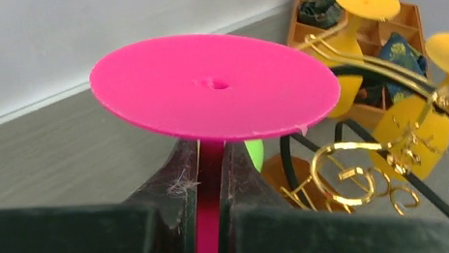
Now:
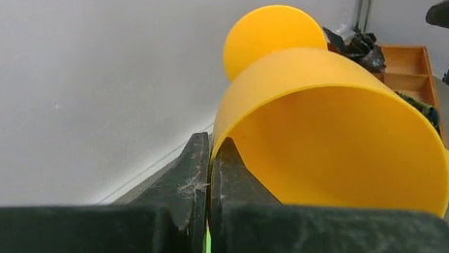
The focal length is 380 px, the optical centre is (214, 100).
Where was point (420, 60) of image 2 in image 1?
[410, 16]
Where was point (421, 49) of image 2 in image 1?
[413, 7]
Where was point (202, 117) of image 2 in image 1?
[195, 26]
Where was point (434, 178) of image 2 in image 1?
moved
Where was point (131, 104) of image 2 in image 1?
out of view
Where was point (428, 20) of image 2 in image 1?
moved
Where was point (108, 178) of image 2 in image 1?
[88, 65]
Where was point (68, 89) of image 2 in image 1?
out of view
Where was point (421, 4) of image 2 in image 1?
out of view
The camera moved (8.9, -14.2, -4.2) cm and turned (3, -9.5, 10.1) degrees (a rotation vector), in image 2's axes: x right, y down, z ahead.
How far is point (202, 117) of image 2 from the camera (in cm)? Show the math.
Match in image 1: (195, 26)
Lens distortion: small
With the camera's turn undone = (195, 26) rotated by (-3, 9.5, -10.1) degrees = (247, 45)
Parallax in y = 45 - 117 = -72 px
Pixels from centre = 45 - 100 = -55 px
Depth = (focal length * move down - pixels from centre * move ahead) / parallax = (380 * (-14.2) - (-55) * (-4.2)) / (-72) = (-5396 - 231) / (-72) = -5627 / (-72) = 78.2 cm
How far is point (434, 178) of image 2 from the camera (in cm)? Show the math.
Match in image 1: it moved, so can't triangulate
Depth by eye: about 12.4 cm
